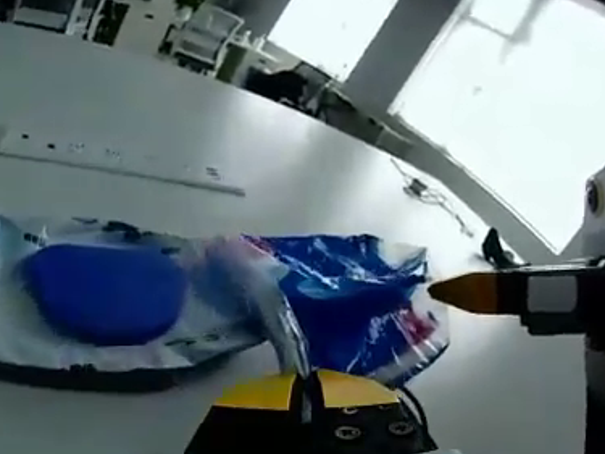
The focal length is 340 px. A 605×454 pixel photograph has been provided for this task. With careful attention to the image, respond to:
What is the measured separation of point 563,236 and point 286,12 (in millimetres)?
3783

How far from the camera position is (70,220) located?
0.209 meters

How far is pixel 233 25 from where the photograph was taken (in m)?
2.635

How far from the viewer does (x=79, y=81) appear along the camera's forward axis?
0.408 meters

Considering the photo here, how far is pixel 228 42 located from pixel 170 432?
3.196 metres

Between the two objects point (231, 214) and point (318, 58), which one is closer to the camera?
point (231, 214)

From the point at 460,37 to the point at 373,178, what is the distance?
2.186 meters

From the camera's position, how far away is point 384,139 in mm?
2198

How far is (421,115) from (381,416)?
2.653 metres

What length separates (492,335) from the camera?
484 mm

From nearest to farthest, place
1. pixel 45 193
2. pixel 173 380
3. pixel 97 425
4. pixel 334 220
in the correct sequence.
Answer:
pixel 97 425 < pixel 173 380 < pixel 45 193 < pixel 334 220

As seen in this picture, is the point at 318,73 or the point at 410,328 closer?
the point at 410,328

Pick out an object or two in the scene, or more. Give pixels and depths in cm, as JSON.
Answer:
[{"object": "white bench", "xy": [229, 152], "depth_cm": 48.4}, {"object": "flat wet-wipe pack", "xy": [78, 298], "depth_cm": 16.0}, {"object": "crumpled blue plastic bag", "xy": [349, 298], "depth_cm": 15.8}]

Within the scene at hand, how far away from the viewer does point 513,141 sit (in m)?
1.914

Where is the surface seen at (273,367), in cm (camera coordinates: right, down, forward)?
(-1.9, 9.6, 21.9)

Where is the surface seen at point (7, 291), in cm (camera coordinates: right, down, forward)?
(-16.4, 3.6, 13.5)

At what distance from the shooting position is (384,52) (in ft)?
8.750

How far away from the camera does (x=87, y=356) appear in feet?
0.458
